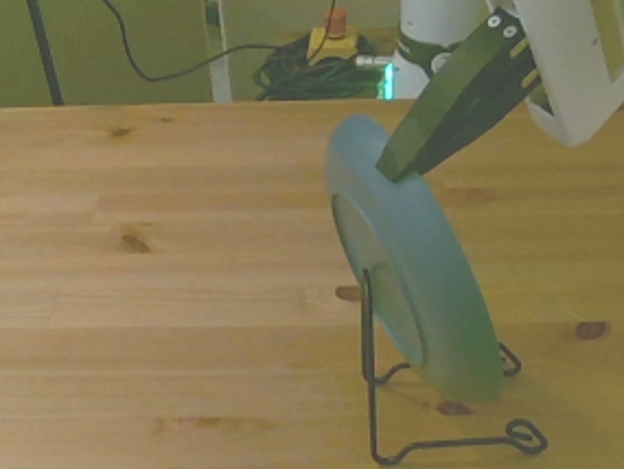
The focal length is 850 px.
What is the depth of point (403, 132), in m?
0.450
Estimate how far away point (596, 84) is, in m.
0.490
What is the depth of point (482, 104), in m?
0.449
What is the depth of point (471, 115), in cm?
44.8
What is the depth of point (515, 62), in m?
0.445
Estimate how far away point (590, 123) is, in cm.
51.0
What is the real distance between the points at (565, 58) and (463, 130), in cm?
6.8
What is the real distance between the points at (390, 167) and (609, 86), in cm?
15.1
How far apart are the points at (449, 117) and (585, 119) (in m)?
0.112
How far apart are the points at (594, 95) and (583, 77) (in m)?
0.023
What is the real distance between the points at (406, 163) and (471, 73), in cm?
5.8
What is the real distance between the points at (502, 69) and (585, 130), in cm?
10.0
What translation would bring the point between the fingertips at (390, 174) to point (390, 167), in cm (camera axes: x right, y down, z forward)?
-0.1, -0.4, -0.7
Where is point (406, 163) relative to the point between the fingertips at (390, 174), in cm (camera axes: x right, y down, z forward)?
0.7, -0.6, -1.2
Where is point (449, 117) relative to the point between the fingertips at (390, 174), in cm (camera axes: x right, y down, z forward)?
2.9, -2.9, -1.6
